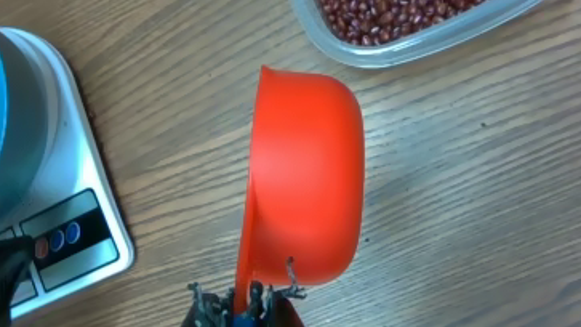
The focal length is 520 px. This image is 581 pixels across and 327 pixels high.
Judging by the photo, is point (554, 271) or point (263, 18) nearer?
point (554, 271)

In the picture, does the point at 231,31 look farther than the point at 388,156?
Yes

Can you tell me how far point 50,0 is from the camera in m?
0.413

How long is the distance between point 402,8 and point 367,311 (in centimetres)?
18.7

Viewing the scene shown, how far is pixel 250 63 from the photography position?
0.369 metres

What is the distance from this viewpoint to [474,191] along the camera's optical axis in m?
0.329

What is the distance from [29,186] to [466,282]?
0.944 ft

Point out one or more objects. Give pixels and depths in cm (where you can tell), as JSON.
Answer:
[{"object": "table", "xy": [551, 215], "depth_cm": 31.9}, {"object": "orange scoop", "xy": [308, 173]}]

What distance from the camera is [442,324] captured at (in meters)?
0.327

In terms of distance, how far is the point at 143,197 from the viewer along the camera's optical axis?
1.242 feet

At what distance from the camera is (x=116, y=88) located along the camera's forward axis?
39.2 cm

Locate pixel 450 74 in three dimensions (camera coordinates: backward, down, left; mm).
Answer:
(-338, -58, -102)

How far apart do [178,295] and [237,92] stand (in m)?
0.149

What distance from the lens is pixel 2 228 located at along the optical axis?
36.7cm

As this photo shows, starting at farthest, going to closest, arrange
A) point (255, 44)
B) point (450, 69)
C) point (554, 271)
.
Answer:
point (255, 44) > point (450, 69) > point (554, 271)

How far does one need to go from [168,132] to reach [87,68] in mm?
91

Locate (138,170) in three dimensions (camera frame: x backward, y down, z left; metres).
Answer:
(-0.382, 0.005, 0.113)

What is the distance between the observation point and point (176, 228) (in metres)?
0.371
